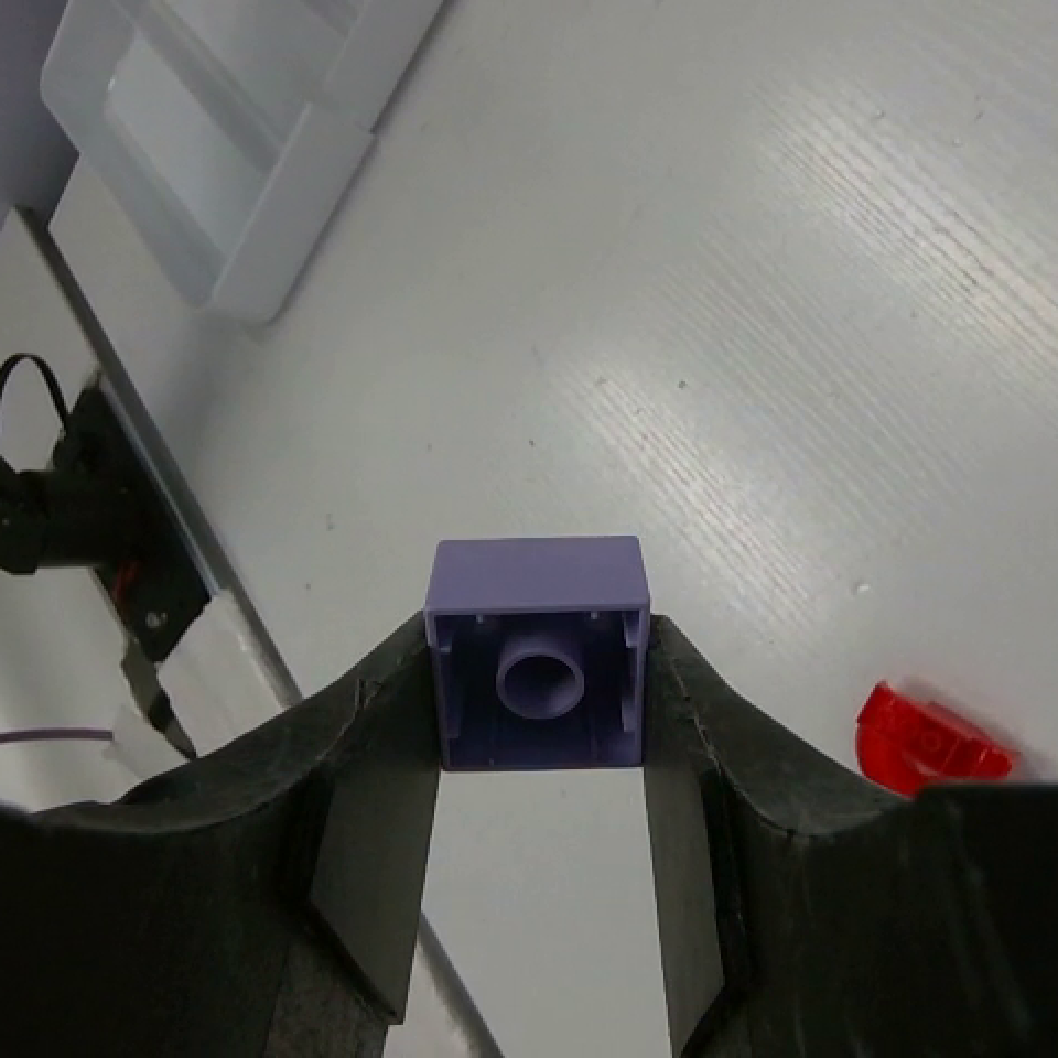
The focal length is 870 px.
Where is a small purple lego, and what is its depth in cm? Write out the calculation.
Pixel: (536, 622)
Edge pixels: (536, 538), (540, 767)
Span in the image = sqrt((540 - 536)**2 + (767 - 538)**2) = 229 px
Physical span ~ 3.6 cm
Distance from the camera = focal length * physical span / span in the image = 870 * 3.6 / 229 = 13.7 cm
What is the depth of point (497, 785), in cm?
41.0
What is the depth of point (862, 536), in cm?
31.5
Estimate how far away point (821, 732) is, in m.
0.323
